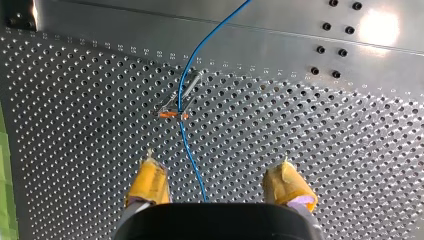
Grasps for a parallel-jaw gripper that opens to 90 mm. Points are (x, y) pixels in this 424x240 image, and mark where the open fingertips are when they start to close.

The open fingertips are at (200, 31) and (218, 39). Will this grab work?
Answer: Yes

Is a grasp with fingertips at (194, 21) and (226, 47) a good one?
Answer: Yes

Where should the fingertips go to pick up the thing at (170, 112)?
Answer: [[191, 42], [210, 52]]

